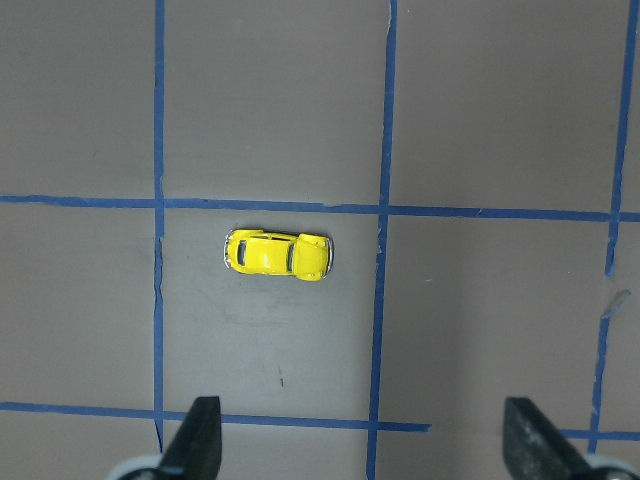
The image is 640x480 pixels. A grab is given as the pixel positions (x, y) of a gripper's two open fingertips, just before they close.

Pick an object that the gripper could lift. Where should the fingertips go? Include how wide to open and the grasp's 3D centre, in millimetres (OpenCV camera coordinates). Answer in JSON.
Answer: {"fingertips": [[276, 281], [281, 223]], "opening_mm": 62, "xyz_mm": [-46, 12, 491]}

